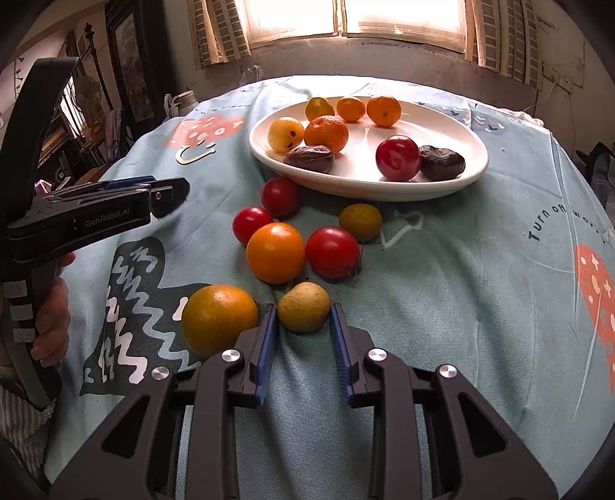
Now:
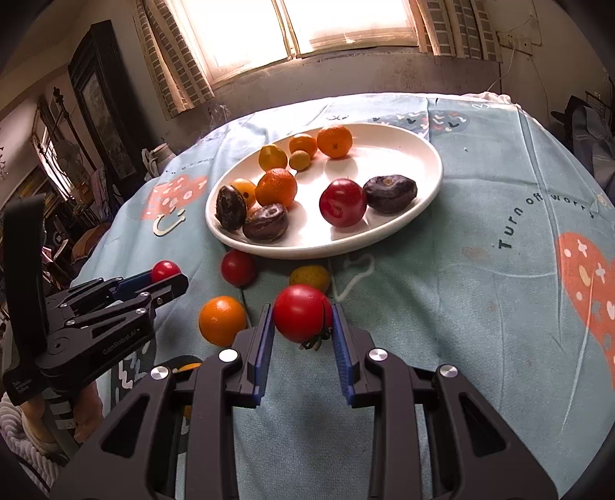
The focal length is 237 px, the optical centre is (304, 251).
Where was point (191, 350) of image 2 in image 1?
[209, 277]
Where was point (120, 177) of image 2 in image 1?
[136, 120]
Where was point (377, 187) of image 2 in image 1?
[431, 153]
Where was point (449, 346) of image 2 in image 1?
[490, 310]
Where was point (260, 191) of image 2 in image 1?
[311, 131]
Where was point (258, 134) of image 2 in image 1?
[297, 92]
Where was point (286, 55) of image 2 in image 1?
[333, 30]
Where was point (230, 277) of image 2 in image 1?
[271, 204]
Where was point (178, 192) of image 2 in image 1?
[209, 128]
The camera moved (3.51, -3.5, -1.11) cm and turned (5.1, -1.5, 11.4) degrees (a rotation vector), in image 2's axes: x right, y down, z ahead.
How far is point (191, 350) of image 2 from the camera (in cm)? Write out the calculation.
In image 1: (209, 277)
Lens distortion: too large to triangulate
Depth: about 16.4 cm
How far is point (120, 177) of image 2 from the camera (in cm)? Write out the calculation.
In image 1: (136, 120)
Lens distortion: too large to triangulate
Depth: about 135.9 cm
